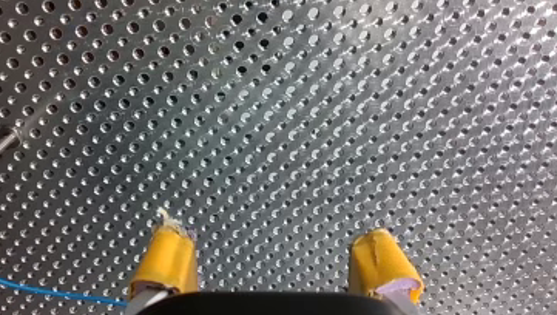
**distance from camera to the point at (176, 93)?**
38.6 cm or so.

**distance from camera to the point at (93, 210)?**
43.1 cm or so.

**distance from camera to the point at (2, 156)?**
40.2 cm or so.

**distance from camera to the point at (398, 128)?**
41.2 cm or so.

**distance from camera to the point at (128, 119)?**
39.4 cm or so.

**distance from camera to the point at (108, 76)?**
37.7 cm or so.

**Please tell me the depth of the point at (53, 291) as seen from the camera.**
Estimated at 46.5 cm.

